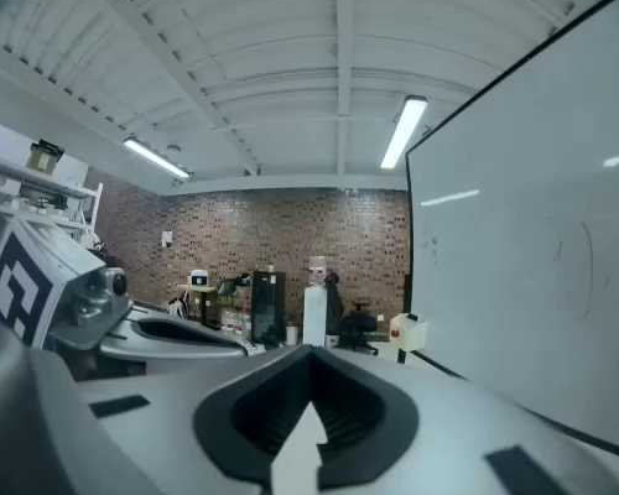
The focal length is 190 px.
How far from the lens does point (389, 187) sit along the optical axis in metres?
2.905

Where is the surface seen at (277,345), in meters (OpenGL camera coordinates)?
(-0.440, -1.356, -2.383)

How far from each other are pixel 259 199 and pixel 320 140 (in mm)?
1422

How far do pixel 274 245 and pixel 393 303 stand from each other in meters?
2.108

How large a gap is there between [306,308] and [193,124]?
2.932 metres

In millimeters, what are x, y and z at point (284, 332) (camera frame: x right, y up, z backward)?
(-385, -1275, -2653)

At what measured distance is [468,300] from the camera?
0.441m

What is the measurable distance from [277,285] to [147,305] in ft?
10.607

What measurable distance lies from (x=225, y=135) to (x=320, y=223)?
1875 mm

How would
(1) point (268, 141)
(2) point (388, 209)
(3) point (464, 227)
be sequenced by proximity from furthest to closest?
1. (2) point (388, 209)
2. (1) point (268, 141)
3. (3) point (464, 227)

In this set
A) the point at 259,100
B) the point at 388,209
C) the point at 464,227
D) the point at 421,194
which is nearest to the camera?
the point at 464,227

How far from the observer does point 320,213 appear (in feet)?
9.824

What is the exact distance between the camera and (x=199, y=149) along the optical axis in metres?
2.611

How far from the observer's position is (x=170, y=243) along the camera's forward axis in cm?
332.7

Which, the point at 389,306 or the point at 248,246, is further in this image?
the point at 248,246

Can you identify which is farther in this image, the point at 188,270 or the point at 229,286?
the point at 188,270

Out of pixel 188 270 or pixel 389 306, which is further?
pixel 188 270

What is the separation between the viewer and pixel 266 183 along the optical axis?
3.151 meters

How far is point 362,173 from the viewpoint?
300.4 centimetres

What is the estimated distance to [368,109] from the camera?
1.813 m

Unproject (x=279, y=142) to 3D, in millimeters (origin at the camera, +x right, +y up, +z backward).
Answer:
(-456, 1557, -2559)

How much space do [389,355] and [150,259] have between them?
4.818 m

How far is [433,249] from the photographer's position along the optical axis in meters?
0.607
